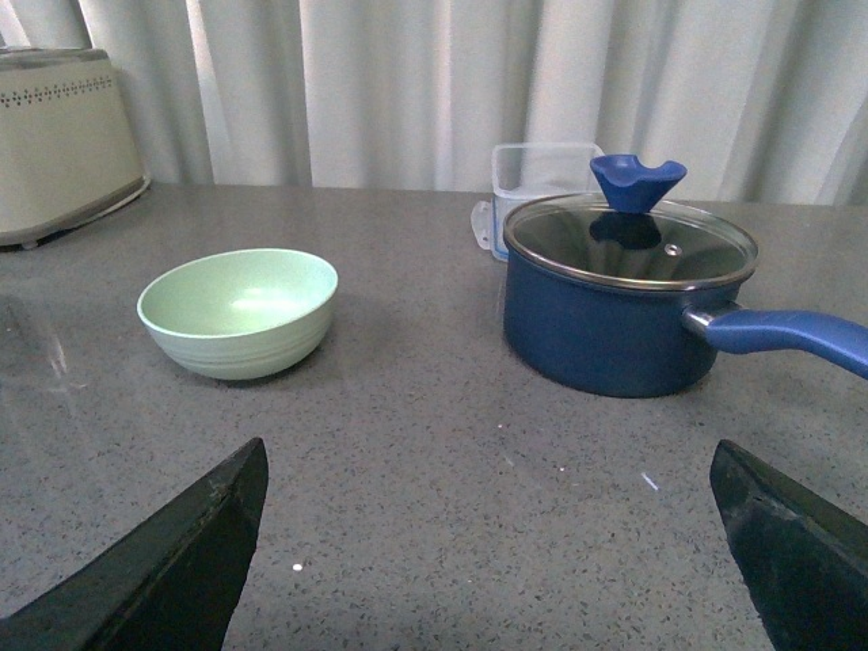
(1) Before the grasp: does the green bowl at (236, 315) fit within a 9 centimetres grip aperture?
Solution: No
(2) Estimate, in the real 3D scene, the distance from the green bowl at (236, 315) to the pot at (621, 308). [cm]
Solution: Approximately 29.7 centimetres
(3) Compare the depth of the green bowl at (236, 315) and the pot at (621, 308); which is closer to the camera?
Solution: The pot
